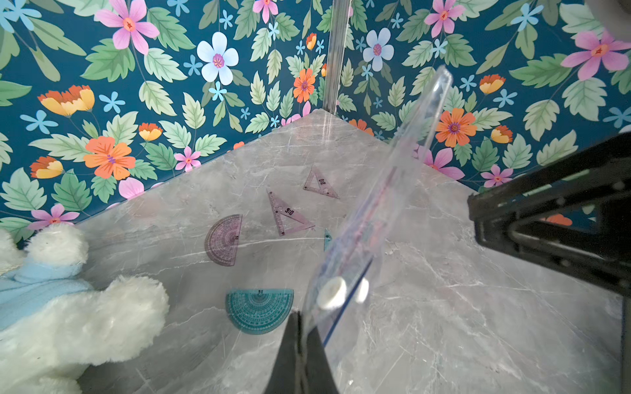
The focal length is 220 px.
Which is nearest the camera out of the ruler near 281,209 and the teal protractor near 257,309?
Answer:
The teal protractor.
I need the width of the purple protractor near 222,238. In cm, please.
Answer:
5.8 cm.
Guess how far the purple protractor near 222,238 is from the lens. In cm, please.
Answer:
39.1 cm.
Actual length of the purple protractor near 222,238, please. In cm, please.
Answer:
8.6 cm.
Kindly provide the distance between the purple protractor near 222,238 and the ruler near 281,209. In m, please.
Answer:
0.120 m.
